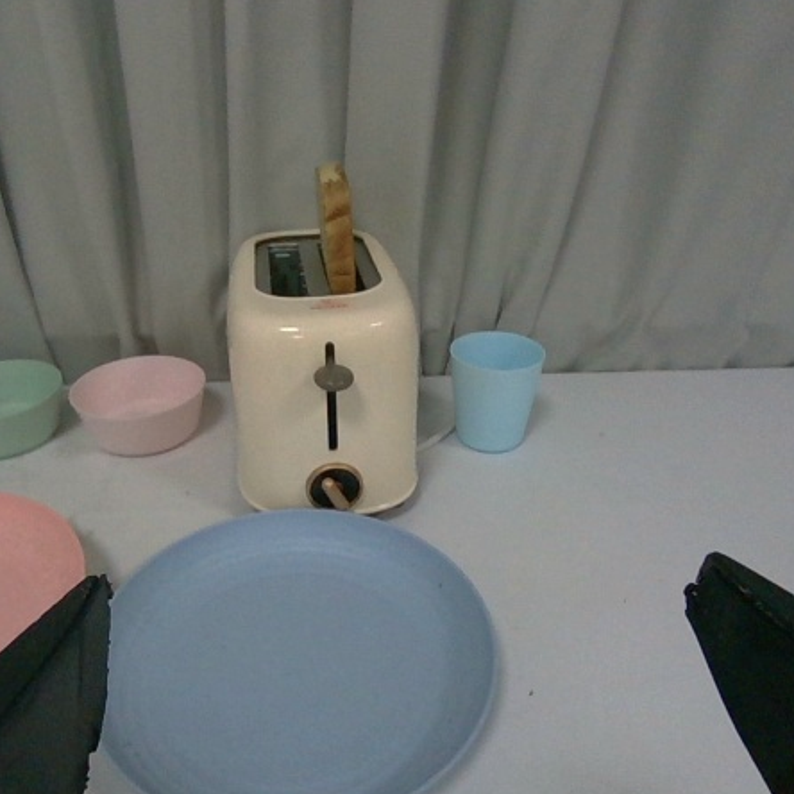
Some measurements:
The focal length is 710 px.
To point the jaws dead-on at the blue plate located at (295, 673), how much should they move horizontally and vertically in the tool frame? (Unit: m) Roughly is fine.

Left by 0.02 metres / down by 0.26 metres

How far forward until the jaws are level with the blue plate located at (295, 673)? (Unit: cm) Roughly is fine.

Roughly 20 centimetres

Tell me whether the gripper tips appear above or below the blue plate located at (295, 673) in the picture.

Above

